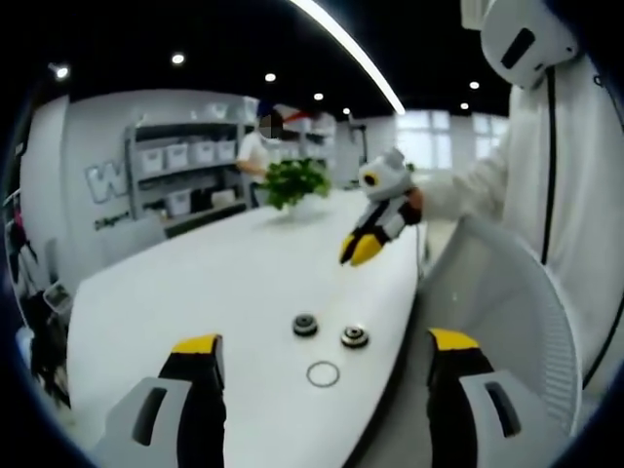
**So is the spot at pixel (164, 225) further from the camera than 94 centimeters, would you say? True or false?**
true

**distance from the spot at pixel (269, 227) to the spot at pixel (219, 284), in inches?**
about 20.2 inches

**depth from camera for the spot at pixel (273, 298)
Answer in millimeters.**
about 421 millimeters

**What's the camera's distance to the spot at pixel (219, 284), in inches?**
about 19.2 inches

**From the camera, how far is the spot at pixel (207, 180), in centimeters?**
about 262.5 centimeters

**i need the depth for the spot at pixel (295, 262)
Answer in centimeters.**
about 58.4 centimeters

